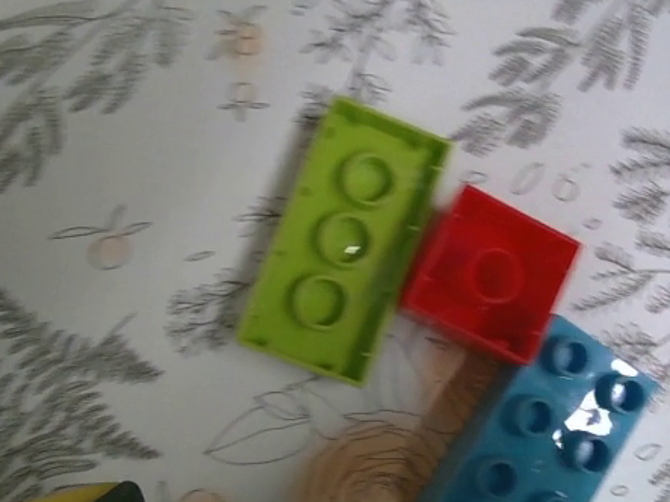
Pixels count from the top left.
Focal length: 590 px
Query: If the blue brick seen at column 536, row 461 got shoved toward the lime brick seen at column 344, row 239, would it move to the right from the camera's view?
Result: no
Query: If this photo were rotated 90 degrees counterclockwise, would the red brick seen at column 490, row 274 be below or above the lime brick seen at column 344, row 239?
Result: above
